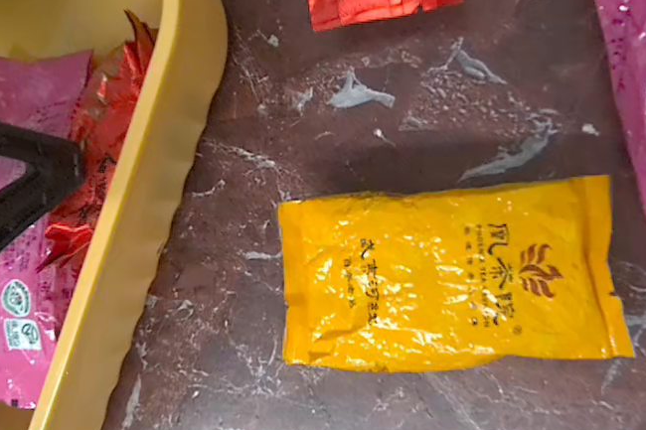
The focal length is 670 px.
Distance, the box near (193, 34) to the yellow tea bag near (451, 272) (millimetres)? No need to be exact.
It comes to 115 millimetres.
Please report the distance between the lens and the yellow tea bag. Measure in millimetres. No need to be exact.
Somewhere near 214 millimetres.
